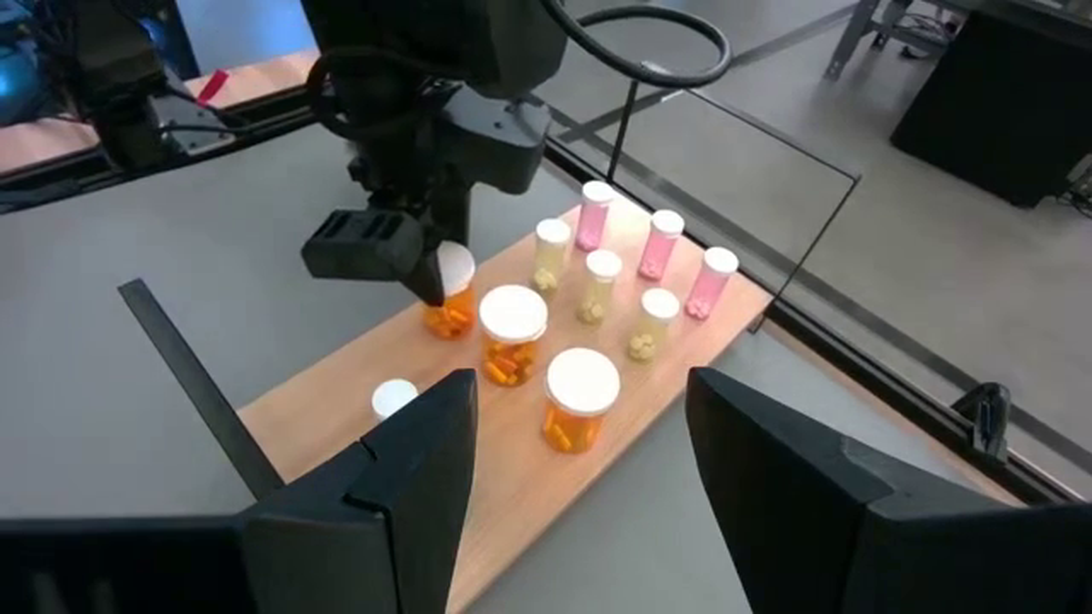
**Question:** Jaw opening for the small medicine bottle at (582, 374) in inches?
**Answer:** about 1.5 inches

**Question:** How far does the small medicine bottle at (582, 374) lie from the point of view of this shot in inches?
**Answer:** about 13.4 inches

